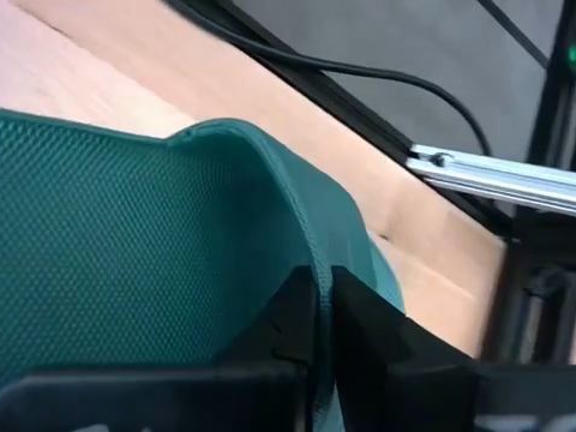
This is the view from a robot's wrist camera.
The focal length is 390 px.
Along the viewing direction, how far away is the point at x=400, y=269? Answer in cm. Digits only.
25.8
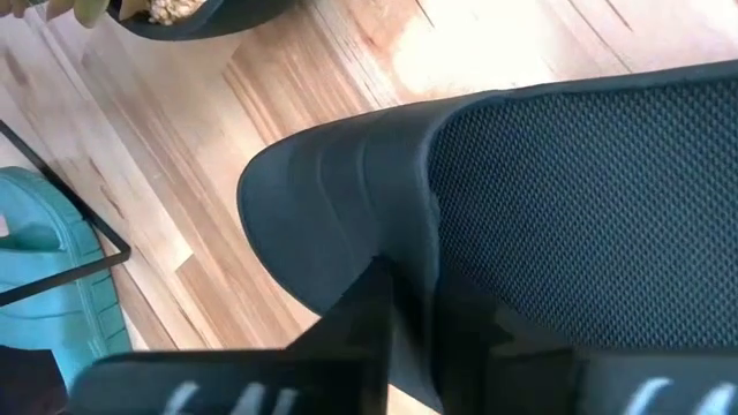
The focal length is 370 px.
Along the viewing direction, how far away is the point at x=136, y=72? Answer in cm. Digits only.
22.4
